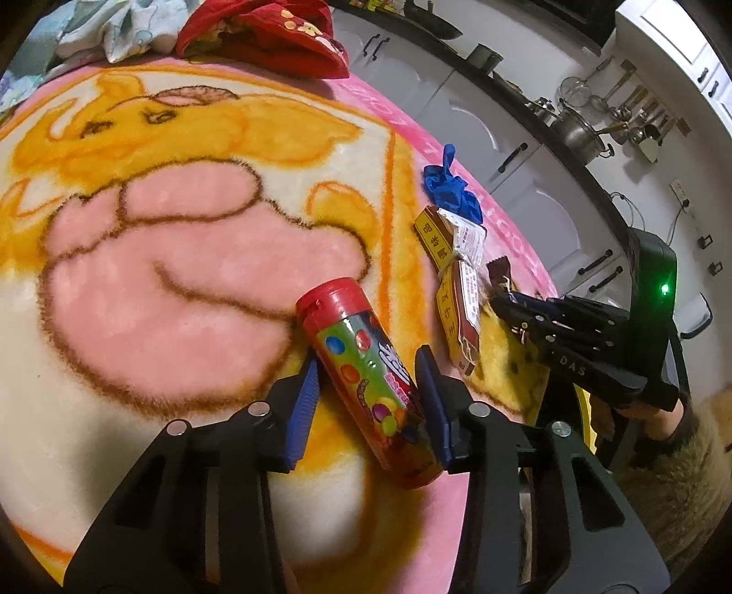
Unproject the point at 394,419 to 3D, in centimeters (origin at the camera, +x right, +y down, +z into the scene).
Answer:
(1.1, 4.8, 9.7)

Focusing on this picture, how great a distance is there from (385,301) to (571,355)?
0.123 meters

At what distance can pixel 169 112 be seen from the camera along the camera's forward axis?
0.144m

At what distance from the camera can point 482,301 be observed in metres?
0.212

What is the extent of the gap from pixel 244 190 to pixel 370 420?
0.138 meters

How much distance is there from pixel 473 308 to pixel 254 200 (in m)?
0.139

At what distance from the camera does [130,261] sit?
0.301 ft

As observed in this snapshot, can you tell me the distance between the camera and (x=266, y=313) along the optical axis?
0.387 ft

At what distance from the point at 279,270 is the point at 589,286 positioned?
0.856 meters

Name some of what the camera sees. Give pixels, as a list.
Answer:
- lit green lamp (664, 289)
- furry tan sleeve (682, 475)

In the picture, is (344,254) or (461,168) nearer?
(344,254)

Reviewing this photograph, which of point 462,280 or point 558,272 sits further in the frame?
point 558,272

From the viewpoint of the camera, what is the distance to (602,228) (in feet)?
1.842

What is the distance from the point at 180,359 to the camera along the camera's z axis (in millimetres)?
88

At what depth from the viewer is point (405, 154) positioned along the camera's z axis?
294mm

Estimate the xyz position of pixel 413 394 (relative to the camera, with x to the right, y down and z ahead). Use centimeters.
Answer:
(1.9, 4.0, 10.3)

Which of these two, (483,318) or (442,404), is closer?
(442,404)

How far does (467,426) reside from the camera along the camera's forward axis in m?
0.073
